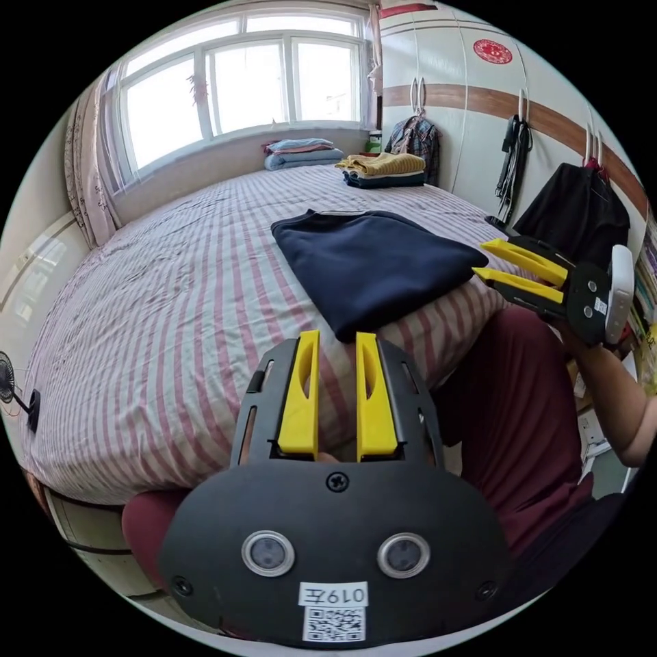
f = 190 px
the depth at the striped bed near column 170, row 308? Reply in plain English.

From the viewpoint of this photo, the striped bed near column 170, row 308 is 31.3 centimetres away.

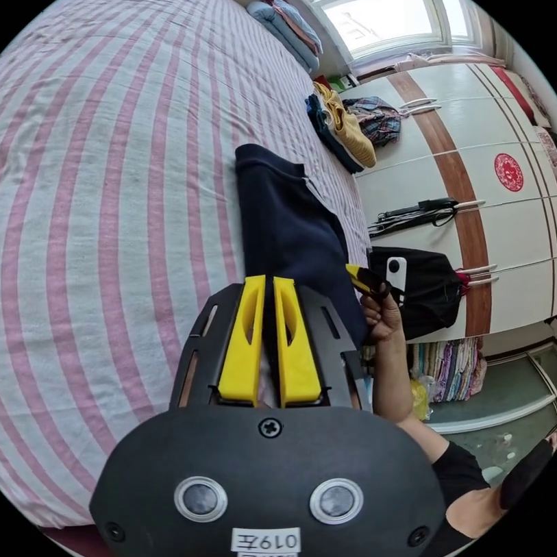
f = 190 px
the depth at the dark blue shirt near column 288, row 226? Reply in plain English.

From the viewpoint of this photo, the dark blue shirt near column 288, row 226 is 25.0 centimetres away.

